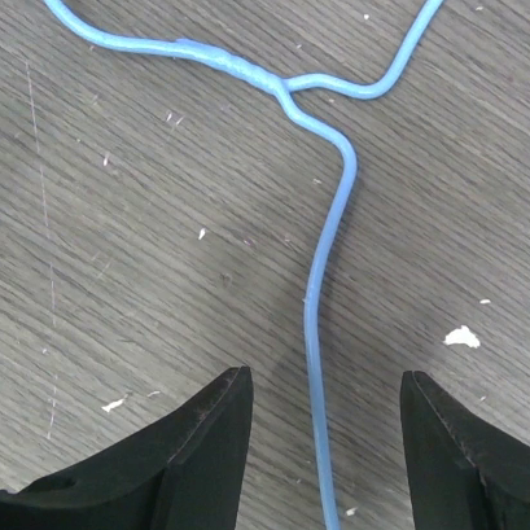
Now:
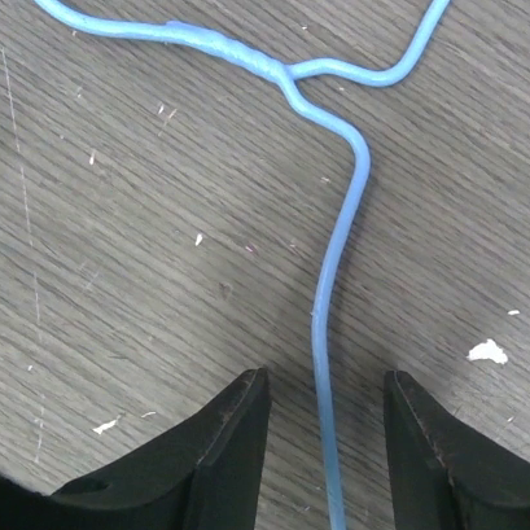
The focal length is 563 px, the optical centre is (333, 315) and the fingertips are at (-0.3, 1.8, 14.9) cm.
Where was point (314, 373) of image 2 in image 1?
[306, 356]
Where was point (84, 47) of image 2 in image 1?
[101, 60]
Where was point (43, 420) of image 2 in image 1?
[55, 399]
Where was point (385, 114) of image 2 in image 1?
[370, 124]
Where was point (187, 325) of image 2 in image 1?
[190, 312]
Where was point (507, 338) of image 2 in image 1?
[479, 325]
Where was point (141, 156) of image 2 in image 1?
[151, 158]
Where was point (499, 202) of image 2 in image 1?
[471, 203]
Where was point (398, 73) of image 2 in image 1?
[382, 87]
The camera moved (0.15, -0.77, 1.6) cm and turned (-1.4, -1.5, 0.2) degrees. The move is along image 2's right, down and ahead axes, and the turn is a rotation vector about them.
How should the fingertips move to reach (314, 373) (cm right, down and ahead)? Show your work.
Match in image 1: (306, 356)
Lens distortion: small
Corrected for the turn = (306, 356) rotated by (1.4, 1.5, -0.2) degrees = (321, 342)
Parallax in y = 342 - 373 = -31 px
Pixels from centre = 342 - 315 = 27 px
Depth = (focal length × move down - pixels from centre × move ahead) / parallax = (563 × (-0.77) - 27 × 1.6) / (-31) = (-433.51 - 43.2) / (-31) = -476.71 / (-31) = 15.4 cm
Right of the camera = (x - centre x) × depth / focal length = (314 - 333) × 15.4 / 563 = -0.5 cm
Down from the camera = (y - centre y) × depth / focal length = (373 - 315) × 15.4 / 563 = 1.6 cm
From the fingertips = (right, down, depth) - fingertips = (-0.5, 1.6, 15.4) - (-0.3, 1.8, 14.9) = (-0.2, -0.2, 0.5) cm
Between the fingers? yes
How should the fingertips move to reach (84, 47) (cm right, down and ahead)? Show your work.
Match in image 1: (101, 60)
Lens distortion: small
Corrected for the turn = (101, 60) rotated by (1.4, 1.5, -0.2) degrees = (115, 47)
Parallax in x = 115 - 84 = 31 px
Pixels from centre = 115 - 333 = -218 px
Depth = (focal length × move right - pixels from centre × move ahead) / parallax = (563 × 0.15 - (-218) × 1.6) / 31 = (84.45 - (-348.8)) / 31 = 433.25 / 31 = 14.0 cm
Right of the camera ≈ -6.3 cm
Down from the camera ≈ -6.8 cm
From the fingertips = (right, down, depth) - fingertips = (-6.3, -6.8, 14.0) - (-0.3, 1.8, 14.9) = (-6.0, -8.6, -0.9) cm
Between the fingers? no
